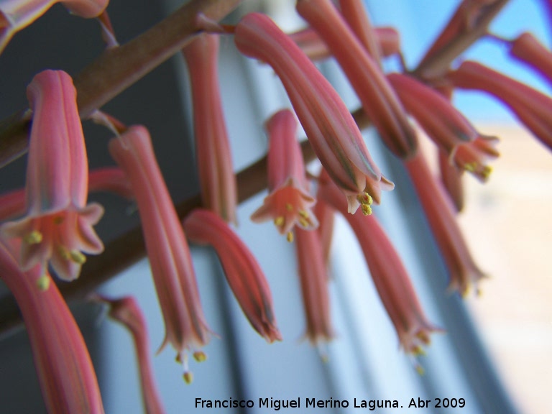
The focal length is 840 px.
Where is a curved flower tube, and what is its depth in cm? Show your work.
Position in the image: (163, 246)
Endpoints: (131, 128), (191, 378)
Apparent size = √((191 - 131)² + (378 - 128)²) = 257 px
Physical size ≈ 3.5 cm
Depth = focal length · physical size / apparent size = 840 · 3.5 / 257 = 11.4 cm
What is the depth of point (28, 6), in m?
0.096
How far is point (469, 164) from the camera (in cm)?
12.8
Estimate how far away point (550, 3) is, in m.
0.131
